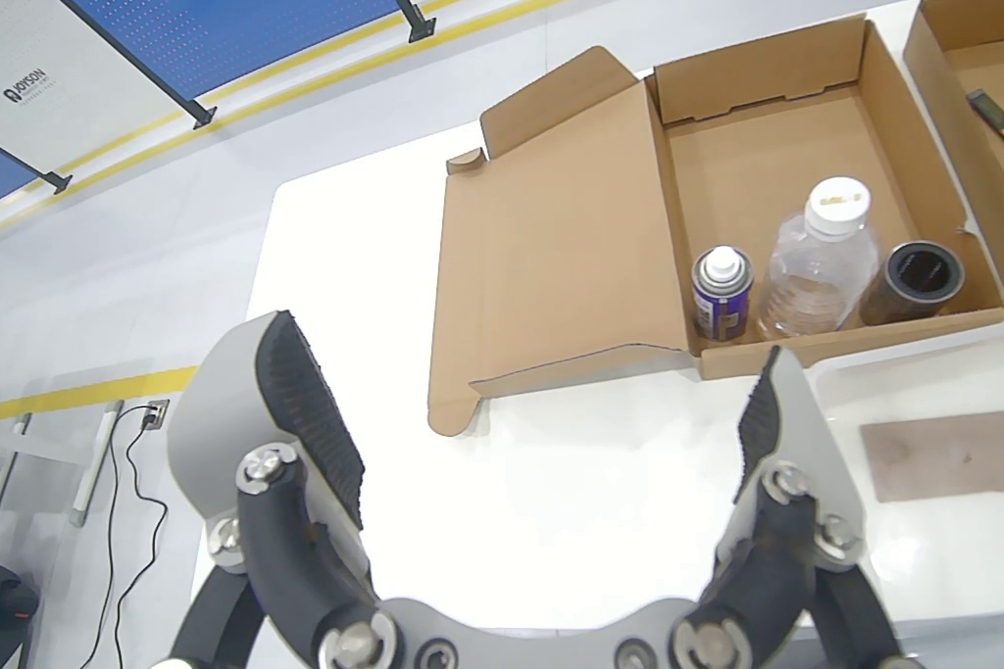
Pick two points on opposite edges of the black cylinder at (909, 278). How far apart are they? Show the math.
True size ~ 5.7 cm
Edges: (903, 243), (916, 319)
Size in the image = sqrt((916 - 903)**2 + (319 - 243)**2) = 77 px
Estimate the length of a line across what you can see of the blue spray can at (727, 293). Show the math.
True size ~ 4.2 cm
Edges: (692, 293), (750, 293)
Size in the image = 750 - 692 = 58 px
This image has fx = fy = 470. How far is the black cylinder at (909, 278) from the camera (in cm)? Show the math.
Depth = focal length * true size / size in the image = 470 * 5.7 / 77 = 34.8 cm
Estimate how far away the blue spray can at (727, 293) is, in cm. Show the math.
Depth = focal length * true size / size in the image = 470 * 4.2 / 58 = 34.0 cm
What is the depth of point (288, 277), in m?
0.636
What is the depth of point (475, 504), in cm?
43.9
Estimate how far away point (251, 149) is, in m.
2.295
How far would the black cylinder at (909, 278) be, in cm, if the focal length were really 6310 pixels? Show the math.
Depth = focal length * true size / size in the image = 6310 * 5.7 / 77 = 467.1 cm
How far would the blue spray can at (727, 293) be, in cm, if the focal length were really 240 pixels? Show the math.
Depth = focal length * true size / size in the image = 240 * 4.2 / 58 = 17.4 cm
